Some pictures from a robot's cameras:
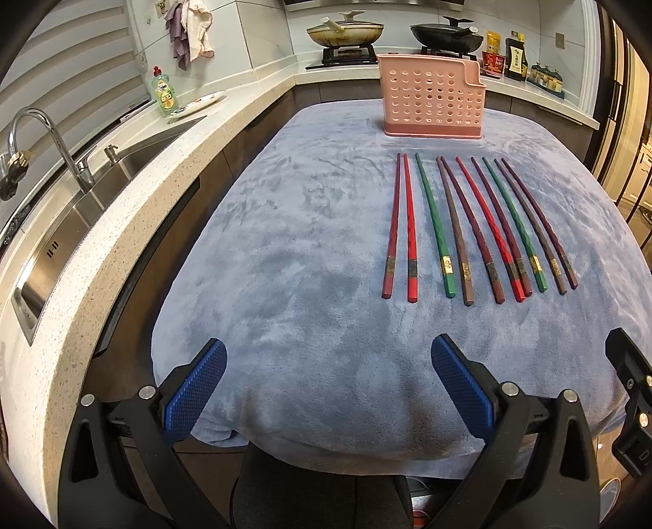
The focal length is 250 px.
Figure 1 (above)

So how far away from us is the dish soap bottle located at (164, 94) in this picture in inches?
24.6 inches

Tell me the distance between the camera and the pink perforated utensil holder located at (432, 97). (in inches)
12.2 inches

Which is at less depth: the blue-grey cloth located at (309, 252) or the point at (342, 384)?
the point at (342, 384)

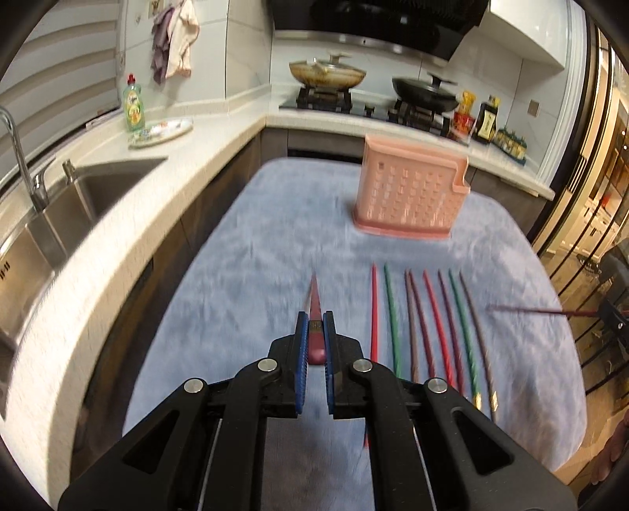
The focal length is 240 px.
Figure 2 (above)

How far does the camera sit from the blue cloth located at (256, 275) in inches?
12.3 inches

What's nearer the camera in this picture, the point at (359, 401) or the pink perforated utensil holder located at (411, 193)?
the point at (359, 401)

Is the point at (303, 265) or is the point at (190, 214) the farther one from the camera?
the point at (190, 214)

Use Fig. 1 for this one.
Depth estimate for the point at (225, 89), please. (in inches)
28.2 inches

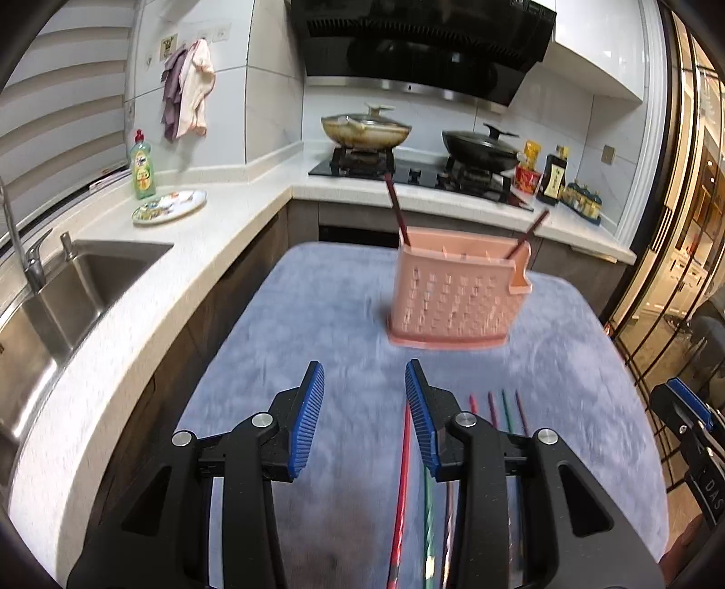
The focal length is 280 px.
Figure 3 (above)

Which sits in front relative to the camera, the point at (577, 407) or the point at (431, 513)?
the point at (431, 513)

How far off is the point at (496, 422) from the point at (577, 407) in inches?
5.8 inches

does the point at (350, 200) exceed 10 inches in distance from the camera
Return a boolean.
true

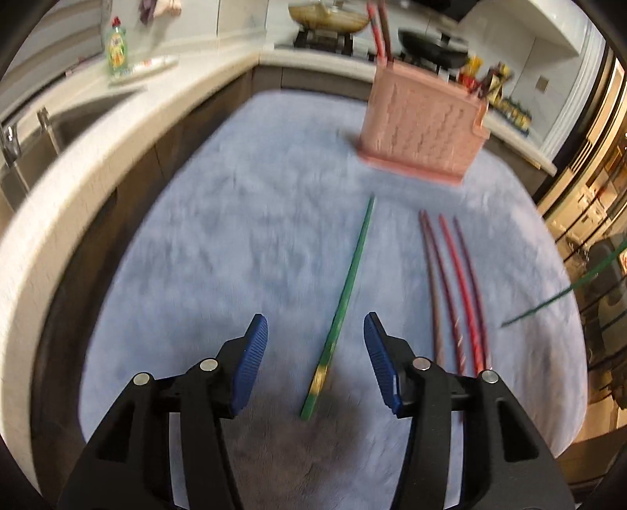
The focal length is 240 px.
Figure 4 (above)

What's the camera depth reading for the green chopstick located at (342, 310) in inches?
7.5 inches

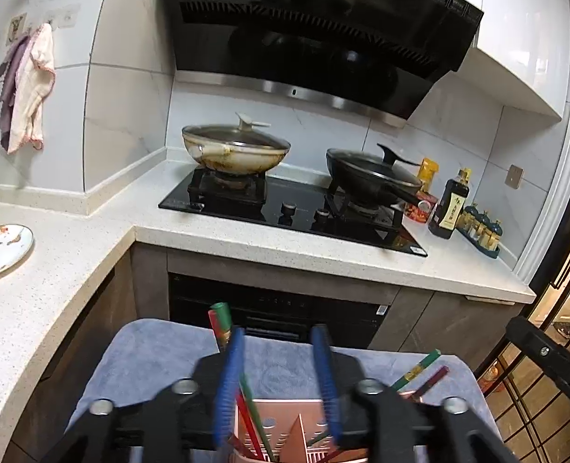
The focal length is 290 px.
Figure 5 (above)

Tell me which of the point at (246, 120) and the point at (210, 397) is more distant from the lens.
the point at (246, 120)

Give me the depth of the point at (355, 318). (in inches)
29.3 inches

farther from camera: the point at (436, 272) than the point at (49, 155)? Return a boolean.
true

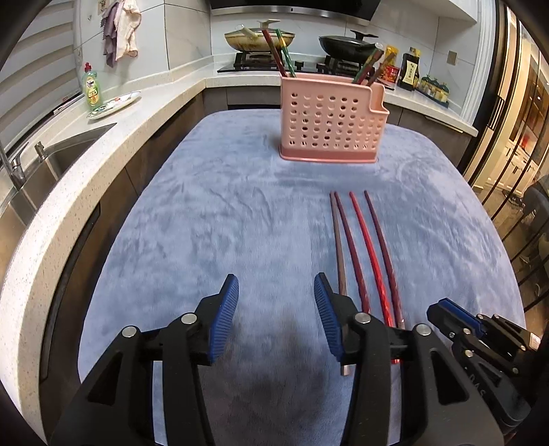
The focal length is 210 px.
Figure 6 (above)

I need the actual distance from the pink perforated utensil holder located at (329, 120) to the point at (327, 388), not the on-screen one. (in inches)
13.6 inches

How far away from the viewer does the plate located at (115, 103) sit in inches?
18.8 inches

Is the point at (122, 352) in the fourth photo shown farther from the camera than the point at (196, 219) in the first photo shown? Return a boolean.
false

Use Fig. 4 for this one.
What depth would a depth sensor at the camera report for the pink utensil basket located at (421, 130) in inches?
10.4 inches

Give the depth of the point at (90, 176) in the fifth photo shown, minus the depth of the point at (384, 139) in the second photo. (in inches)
8.9 inches

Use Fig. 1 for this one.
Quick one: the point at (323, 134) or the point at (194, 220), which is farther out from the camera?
the point at (323, 134)

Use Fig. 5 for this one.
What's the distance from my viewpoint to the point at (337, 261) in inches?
25.3 inches

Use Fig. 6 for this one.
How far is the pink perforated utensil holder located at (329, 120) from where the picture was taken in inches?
11.6 inches

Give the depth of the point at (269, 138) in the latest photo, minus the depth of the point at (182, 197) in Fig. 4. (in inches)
6.9 inches

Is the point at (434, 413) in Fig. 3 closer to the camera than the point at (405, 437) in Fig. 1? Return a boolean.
true

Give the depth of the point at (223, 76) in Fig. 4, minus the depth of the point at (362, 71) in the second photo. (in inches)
-15.4 inches

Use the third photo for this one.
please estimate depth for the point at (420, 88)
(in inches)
36.3 inches

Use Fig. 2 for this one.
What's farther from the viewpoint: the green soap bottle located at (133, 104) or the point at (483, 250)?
the green soap bottle located at (133, 104)

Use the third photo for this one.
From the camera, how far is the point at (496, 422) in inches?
11.0 inches

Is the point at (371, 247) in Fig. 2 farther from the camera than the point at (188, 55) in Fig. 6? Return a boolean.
false

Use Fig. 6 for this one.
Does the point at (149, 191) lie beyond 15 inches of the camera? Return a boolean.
false

